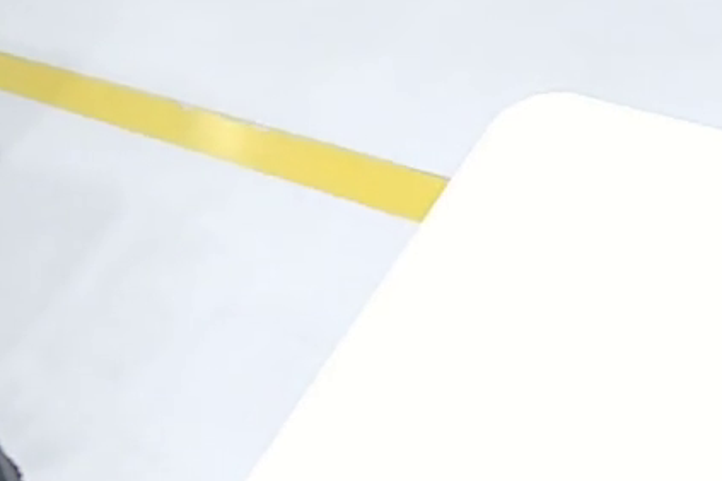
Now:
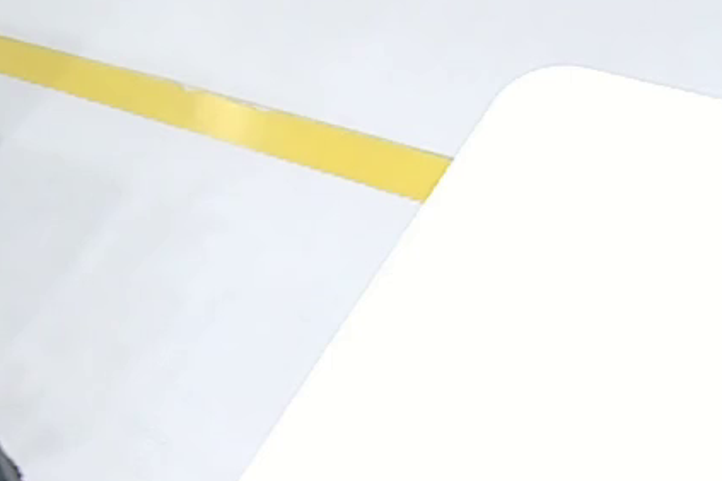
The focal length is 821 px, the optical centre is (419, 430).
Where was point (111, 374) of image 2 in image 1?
[106, 389]
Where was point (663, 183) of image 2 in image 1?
[654, 208]
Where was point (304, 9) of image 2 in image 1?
[302, 29]
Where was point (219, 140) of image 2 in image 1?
[216, 158]
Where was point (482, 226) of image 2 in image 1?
[476, 248]
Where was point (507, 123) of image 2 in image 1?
[502, 148]
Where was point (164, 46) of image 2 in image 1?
[163, 65]
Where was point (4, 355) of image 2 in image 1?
out of view
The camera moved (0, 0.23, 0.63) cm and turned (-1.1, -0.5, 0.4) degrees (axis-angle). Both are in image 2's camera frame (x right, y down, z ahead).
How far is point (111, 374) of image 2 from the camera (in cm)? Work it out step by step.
In image 1: (106, 389)
Lens distortion: small
Without the rotation = (106, 389) rotated by (1.1, 0.5, -0.4) degrees = (114, 375)
Disparity in x = 114 - 111 = 3 px, too small to triangulate
Estimated depth ≈ 134.0 cm
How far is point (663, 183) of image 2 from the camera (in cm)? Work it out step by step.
In image 1: (654, 208)
Lens distortion: small
Without the rotation = (654, 208) rotated by (1.1, 0.5, -0.4) degrees = (661, 189)
Disparity in y = 189 - 183 = 6 px, too small to triangulate
Estimated depth ≈ 54.1 cm
